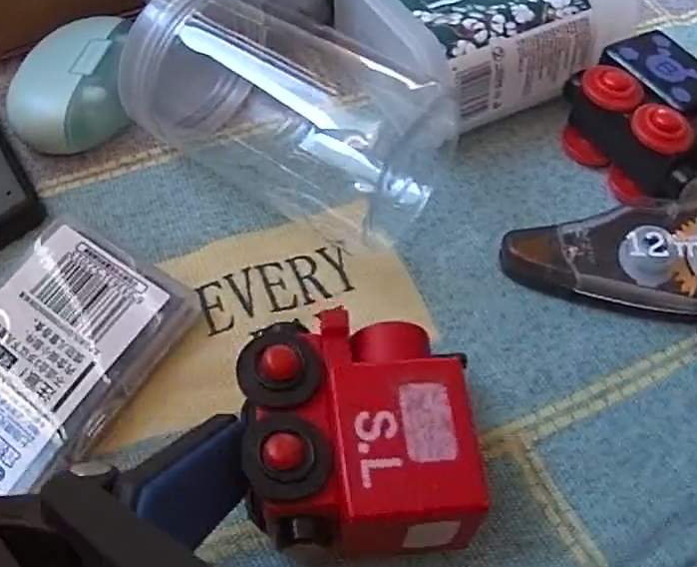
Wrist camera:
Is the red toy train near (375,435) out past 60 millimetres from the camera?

yes

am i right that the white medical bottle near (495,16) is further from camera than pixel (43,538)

yes

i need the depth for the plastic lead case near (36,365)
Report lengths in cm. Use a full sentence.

Along the camera's viewing axis, the plastic lead case near (36,365) is 18.0 centimetres out.

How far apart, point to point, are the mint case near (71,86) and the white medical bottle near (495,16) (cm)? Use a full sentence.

The straight-line distance between the mint case near (71,86) and the white medical bottle near (495,16) is 13.5 centimetres.

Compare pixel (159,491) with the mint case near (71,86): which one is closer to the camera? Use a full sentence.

Between the mint case near (71,86) and pixel (159,491), the nearer to the camera turns out to be pixel (159,491).

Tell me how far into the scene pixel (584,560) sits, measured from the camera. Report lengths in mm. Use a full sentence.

The camera is separated from pixel (584,560) by 158 millimetres.

